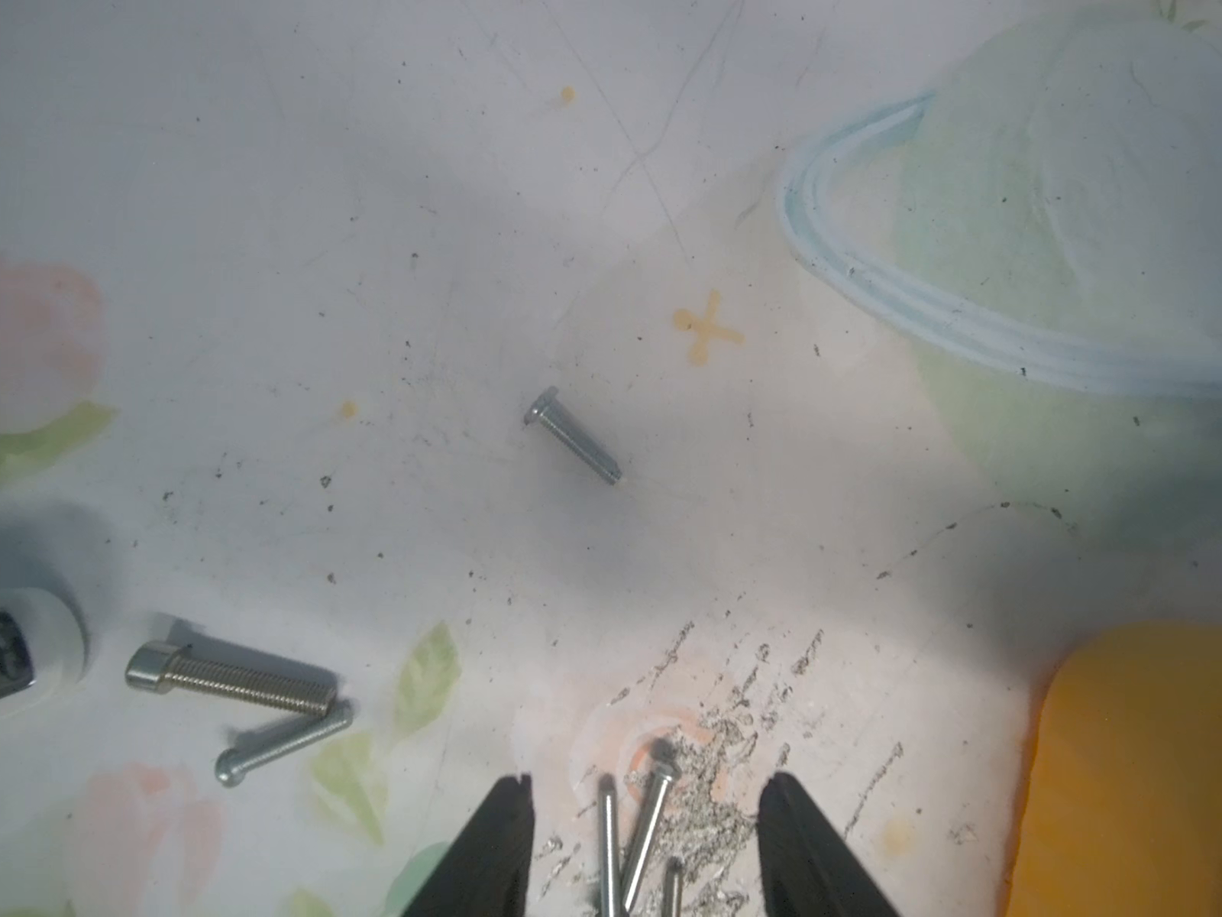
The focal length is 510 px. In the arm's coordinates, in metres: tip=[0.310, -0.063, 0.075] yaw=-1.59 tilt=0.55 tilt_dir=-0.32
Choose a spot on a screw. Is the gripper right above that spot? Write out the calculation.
Screw: at (159, 670)
Going straight down, the gripper lands at: (606, 675)
Gap right in the image ~ -0.117 m
Gap up in the image ~ 0.010 m
Image right, in the arm's axes = (cos(yaw), sin(yaw)) = (cos(-1.59), sin(-1.59)) = (-0.019, -1.000)
Image up, in the arm's axes = (-sin(yaw), cos(yaw)) = (1.000, -0.019)
Move = gap right * image right + gap up * image up = -0.117 * (-0.019, -1.000) + 0.010 * (1.000, -0.019) = (0.012, 0.117) m
Target = tip + move = (0.310, -0.063) + (0.012, 0.117) = (0.322, 0.054) m
Distance to move = sqrt(0.012**2 + 0.117**2) = 0.118 m
Lined up (within 0.02 m)? 0.118 >= 0.02, so no
